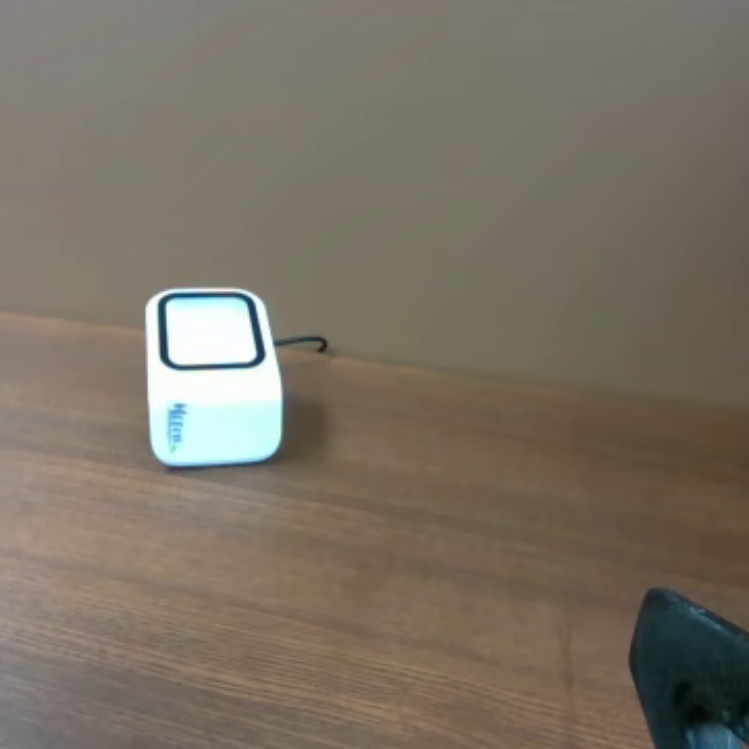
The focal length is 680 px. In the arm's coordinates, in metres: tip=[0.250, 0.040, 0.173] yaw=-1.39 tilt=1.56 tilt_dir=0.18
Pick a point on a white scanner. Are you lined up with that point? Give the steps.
White scanner: at (215, 375)
Where the gripper would land, going straight down: below the picture
Gap right in the picture ~ -0.057 m
Gap up in the picture ~ 0.335 m
Picture right, in the arm's axes = (cos(yaw), sin(yaw)) = (cos(-1.39), sin(-1.39)) = (0.180, -0.984)
Picture up, in the arm's axes = (-sin(yaw), cos(yaw)) = (0.984, 0.180)
Move = gap right * picture right + gap up * picture up = -0.057 * (0.180, -0.984) + 0.335 * (0.984, 0.180) = (0.319, 0.116) m
Goal = tip + move = (0.250, 0.040) + (0.319, 0.116) = (0.569, 0.156) m
Length of the move = sqrt(0.319**2 + 0.116**2) = 0.339 m
Lined up (within 0.02 m)? 0.339 >= 0.02, so no
